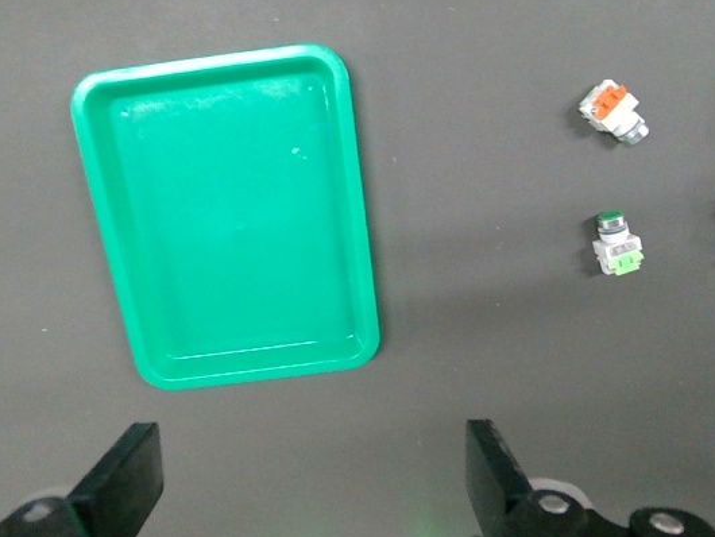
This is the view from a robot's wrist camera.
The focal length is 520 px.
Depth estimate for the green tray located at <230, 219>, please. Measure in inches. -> 21.3
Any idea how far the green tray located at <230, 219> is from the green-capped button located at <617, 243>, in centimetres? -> 40.1
